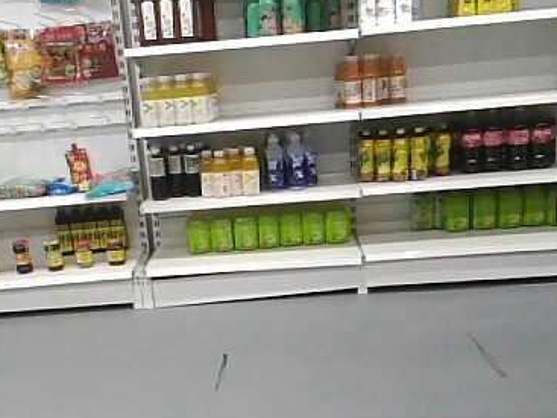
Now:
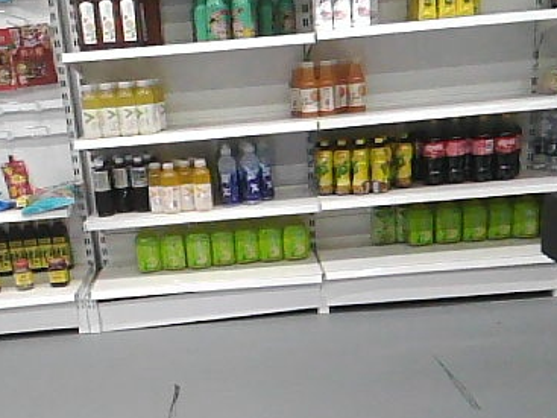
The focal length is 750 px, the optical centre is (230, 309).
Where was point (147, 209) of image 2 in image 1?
[199, 193]
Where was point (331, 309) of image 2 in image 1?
[370, 289]
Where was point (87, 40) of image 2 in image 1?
[147, 36]
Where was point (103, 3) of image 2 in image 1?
[164, 2]
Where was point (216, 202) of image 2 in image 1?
[263, 188]
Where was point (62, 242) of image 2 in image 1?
[119, 224]
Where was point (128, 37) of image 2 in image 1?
[185, 33]
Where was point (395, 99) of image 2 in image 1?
[435, 91]
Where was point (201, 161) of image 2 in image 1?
[249, 149]
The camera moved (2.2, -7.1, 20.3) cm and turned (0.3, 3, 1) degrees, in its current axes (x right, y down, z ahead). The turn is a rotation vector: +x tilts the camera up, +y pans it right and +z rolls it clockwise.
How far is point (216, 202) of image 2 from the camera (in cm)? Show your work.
In image 1: (263, 188)
Lens distortion: small
Without the rotation = (263, 188) rotated by (-0.3, -3, -1) degrees = (222, 192)
Disparity in y = 192 - 202 = -10 px
Pixels from centre = 192 - 309 = -117 px
Depth = (focal length · move down - pixels from centre · move ahead) / disparity = (750 · (-7.1) - (-117) · 20.3) / (-10) = (-5325 - (-2375.1)) / (-10) = -2949.9 / (-10) = 295.0 cm
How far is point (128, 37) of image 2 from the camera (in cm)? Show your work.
In image 1: (185, 33)
Lens distortion: small
Without the rotation = (185, 33) rotated by (-0.3, -3, -1) degrees = (141, 37)
Disparity in x = 141 - 128 = 13 px
Pixels from centre = 141 - 230 = -89 px
Depth = (focal length · move right - pixels from centre · move ahead) / disparity = (750 · 2.2 - (-89) · 20.3) / 13 = (1650 - (-1806.7)) / 13 = 3456.7 / 13 = 265.9 cm
